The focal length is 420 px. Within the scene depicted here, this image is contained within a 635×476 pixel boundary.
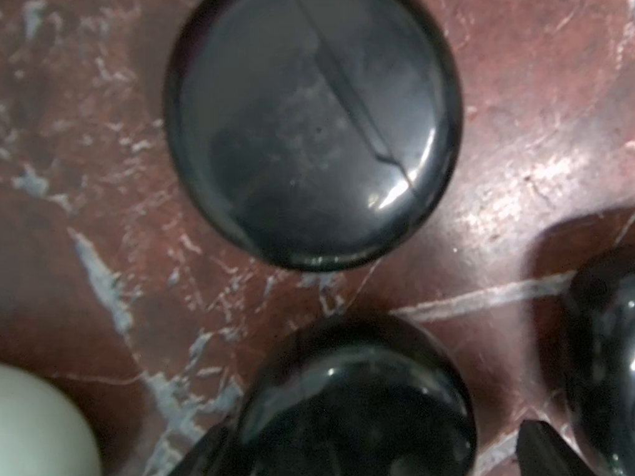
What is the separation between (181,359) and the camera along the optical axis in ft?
0.33

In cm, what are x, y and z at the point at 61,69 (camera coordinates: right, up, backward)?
(-4.6, 2.9, -8.2)

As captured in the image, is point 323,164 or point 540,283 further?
point 540,283

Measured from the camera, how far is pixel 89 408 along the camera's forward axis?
0.338ft

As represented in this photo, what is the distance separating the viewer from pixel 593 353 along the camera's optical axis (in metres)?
0.08

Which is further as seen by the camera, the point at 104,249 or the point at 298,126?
the point at 104,249

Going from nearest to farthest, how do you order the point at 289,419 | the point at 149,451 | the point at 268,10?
the point at 268,10
the point at 289,419
the point at 149,451

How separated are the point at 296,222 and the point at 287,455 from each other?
0.04 m

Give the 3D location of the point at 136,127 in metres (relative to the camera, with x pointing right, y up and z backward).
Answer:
(-0.034, 0.020, -0.085)

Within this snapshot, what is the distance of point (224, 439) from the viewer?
93 millimetres

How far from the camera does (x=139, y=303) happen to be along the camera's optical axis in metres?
0.10

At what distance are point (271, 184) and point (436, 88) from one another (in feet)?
0.10

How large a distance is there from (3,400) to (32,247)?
0.03m

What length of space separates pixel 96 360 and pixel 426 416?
0.07 metres

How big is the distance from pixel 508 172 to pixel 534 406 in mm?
57

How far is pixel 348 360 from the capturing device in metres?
0.08

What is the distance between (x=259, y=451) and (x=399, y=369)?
2.9 centimetres

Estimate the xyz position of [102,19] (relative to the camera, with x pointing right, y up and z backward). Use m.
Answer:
(-0.038, 0.037, -0.079)

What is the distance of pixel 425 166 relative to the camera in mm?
65

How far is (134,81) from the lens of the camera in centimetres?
8.2

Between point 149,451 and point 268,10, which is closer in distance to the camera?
point 268,10

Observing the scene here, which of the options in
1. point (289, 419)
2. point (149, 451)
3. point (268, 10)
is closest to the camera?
point (268, 10)

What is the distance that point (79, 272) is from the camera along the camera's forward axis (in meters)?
0.09
